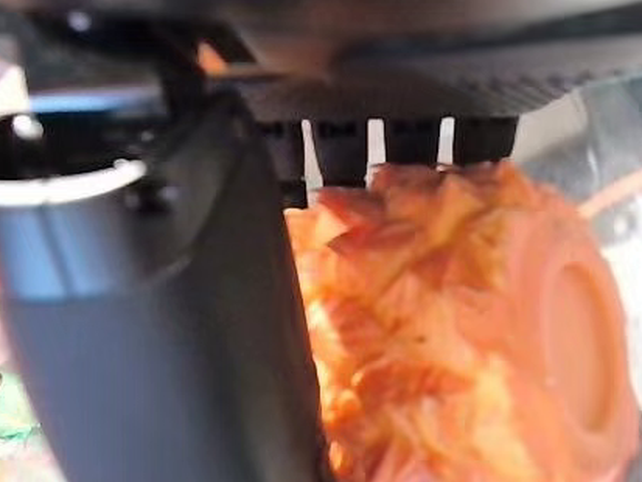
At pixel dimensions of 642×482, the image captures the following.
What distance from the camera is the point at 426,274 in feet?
0.309

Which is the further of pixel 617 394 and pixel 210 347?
pixel 617 394

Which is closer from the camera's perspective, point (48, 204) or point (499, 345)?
point (48, 204)

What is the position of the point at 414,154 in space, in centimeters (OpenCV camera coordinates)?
(2.5, -2.3, 12.2)

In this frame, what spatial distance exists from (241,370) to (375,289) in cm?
4.2

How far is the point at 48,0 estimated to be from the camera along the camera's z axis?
0.169 feet

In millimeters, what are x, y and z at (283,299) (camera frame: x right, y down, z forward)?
(-5, 8, 68)

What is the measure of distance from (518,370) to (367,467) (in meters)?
0.033

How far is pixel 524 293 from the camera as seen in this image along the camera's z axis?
0.295ft

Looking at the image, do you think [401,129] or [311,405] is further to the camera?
[401,129]

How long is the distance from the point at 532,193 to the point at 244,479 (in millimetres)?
79

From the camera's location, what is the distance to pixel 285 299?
69mm

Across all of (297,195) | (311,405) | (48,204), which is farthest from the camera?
(297,195)

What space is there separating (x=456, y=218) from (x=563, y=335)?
0.111 feet

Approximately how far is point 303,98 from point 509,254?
1.99 inches

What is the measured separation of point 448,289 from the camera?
0.298ft

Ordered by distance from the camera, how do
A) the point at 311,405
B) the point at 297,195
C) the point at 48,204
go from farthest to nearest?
the point at 297,195, the point at 311,405, the point at 48,204

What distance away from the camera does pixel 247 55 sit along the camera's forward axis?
0.060 metres

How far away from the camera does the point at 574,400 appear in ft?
0.306

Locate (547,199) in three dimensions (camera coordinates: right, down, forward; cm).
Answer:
(5.0, -0.9, 9.9)

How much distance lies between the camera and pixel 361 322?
0.096 metres

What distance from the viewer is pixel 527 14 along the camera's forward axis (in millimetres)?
50

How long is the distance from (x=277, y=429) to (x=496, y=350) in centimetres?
4.4
